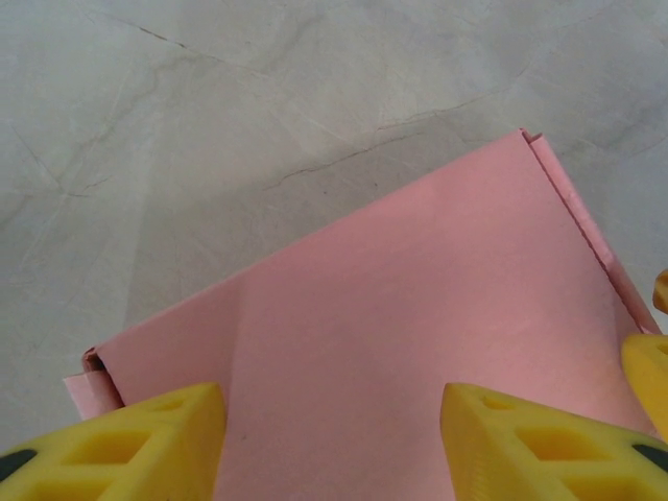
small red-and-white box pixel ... Can't see any small red-and-white box.
distance camera to the spot at (500, 263) (metres) ... 0.123
the spot at (76, 134) ↔ the spot at (633, 342) distance (metres) ... 0.188
pixel of the paper box ... (418, 313)
